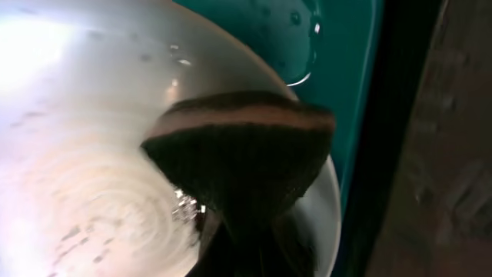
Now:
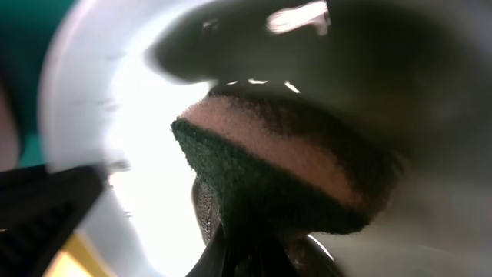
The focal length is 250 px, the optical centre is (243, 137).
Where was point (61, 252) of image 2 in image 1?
out of view
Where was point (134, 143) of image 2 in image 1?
out of view
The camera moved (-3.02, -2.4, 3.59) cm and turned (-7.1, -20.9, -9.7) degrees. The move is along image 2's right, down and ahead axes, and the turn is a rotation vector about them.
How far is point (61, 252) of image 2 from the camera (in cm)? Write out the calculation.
Same point in image 1: out of view, so can't triangulate
Estimated depth ≈ 10.1 cm
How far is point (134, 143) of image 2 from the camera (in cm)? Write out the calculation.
Same point in image 1: out of view, so can't triangulate
Estimated depth ≈ 10.4 cm
